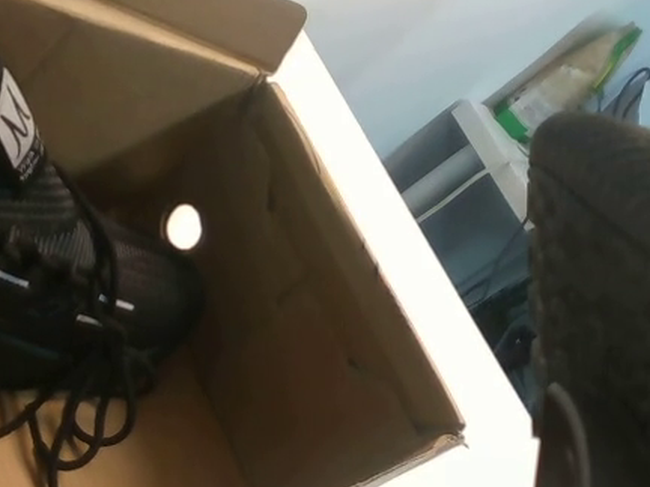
camera range to point [354, 323] (inches) = 17
point [631, 71] camera range (inches) = 61
3D distance between point [354, 323] and point [83, 367] (inches) = 5
distance from camera to point [309, 364] (inches) = 18
distance from camera to point [83, 367] (inches) = 15
point [160, 361] observed depth (inches) = 17
